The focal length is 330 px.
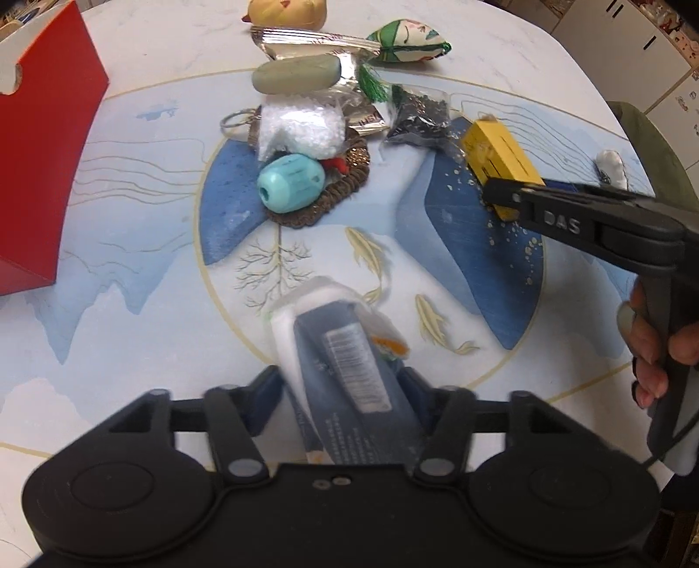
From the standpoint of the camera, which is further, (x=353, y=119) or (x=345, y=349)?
(x=353, y=119)

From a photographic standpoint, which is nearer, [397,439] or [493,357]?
[397,439]

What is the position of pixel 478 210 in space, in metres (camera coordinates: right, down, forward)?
(0.098, -0.063, 0.217)

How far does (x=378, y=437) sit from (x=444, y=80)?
12.28 inches

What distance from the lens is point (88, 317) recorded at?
15.1 centimetres

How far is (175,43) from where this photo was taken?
0.676 ft

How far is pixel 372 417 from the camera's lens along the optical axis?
4.38 inches

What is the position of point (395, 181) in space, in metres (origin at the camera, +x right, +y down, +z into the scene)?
(0.036, -0.080, 0.212)

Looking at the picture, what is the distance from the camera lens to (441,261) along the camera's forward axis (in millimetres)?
199

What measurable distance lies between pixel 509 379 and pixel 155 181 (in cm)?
26.4

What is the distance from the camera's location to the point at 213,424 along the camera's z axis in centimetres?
7.5

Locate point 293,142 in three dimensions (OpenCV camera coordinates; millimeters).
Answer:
(-28, -85, 165)

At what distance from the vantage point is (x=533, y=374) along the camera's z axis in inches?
7.59

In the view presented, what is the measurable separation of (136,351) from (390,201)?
0.594 feet

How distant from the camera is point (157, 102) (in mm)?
188

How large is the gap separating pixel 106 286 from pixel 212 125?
0.425 feet

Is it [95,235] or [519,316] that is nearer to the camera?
[95,235]

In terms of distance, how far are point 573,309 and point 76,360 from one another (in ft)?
1.148

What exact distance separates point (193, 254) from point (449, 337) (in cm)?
15.8

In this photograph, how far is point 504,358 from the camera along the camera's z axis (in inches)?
7.54

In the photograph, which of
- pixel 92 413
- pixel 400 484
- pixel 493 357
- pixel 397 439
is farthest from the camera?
pixel 493 357

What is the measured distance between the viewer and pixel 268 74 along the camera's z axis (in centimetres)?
15.8

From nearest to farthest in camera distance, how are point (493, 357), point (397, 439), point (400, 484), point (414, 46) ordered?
point (400, 484)
point (397, 439)
point (493, 357)
point (414, 46)
